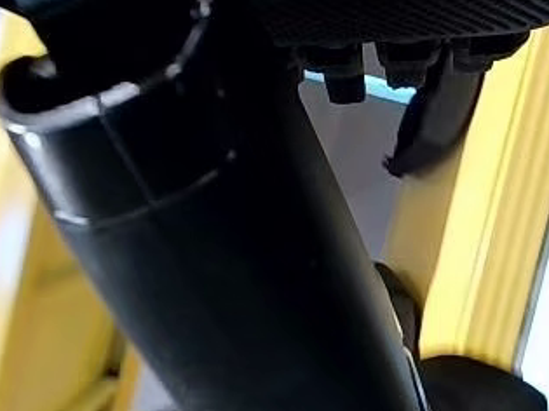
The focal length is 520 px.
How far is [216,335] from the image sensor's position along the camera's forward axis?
6.6 cm

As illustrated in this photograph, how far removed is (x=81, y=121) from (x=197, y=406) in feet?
0.13

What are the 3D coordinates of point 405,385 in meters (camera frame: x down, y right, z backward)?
(0.029, 0.021, -0.081)

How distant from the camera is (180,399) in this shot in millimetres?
74

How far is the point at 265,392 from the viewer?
7.1 cm

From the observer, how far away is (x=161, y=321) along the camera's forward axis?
0.07 metres

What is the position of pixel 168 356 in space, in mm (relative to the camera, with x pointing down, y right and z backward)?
(19, -13, -69)

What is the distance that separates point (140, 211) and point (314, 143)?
0.073 feet

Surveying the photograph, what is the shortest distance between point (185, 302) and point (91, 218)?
1.4cm

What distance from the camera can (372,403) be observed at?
7.5 centimetres

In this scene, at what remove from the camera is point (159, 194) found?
2.28 inches

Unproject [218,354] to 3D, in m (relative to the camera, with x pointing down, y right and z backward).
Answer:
(0.019, -0.007, -0.068)

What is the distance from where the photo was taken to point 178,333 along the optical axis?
6.7cm

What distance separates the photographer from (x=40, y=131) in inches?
2.21

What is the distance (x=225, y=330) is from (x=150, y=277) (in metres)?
0.01

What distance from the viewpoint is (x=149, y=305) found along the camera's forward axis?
0.07 m
